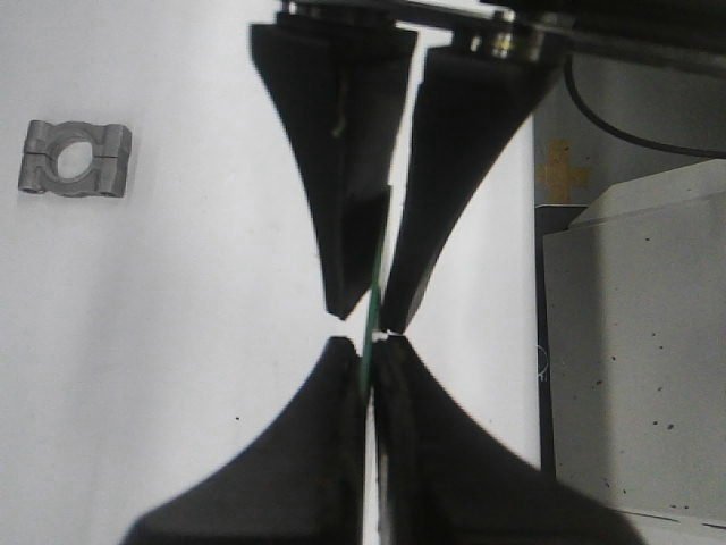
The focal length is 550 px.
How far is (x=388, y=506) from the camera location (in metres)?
0.089

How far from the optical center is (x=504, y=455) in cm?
7.6

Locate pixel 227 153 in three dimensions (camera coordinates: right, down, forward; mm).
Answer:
(-74, -51, 303)

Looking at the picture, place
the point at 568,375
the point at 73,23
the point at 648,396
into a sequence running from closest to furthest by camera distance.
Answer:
the point at 73,23
the point at 648,396
the point at 568,375

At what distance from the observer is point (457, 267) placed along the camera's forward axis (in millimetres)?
286

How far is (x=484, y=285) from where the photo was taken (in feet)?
0.930

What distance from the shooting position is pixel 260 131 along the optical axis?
0.306 metres

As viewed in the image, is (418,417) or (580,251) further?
(580,251)

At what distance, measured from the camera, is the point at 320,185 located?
123 millimetres

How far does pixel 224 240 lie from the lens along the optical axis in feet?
0.958

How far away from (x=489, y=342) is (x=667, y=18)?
198mm

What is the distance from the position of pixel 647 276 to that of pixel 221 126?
0.547m

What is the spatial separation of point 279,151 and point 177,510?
0.850 ft

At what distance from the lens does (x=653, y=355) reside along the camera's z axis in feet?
2.065

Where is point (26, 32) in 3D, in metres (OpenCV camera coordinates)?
(-0.194, -0.123, 0.322)

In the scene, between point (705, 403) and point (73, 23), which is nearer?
point (73, 23)

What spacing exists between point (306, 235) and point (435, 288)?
0.072 metres

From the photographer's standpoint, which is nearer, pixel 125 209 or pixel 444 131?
pixel 444 131

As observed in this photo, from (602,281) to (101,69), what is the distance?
24.89 inches

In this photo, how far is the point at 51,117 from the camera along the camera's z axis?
1.015ft

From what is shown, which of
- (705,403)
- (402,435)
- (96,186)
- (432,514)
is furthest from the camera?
(705,403)

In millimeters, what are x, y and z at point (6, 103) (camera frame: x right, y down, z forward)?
(-199, -80, 312)

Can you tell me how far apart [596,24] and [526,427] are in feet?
0.692
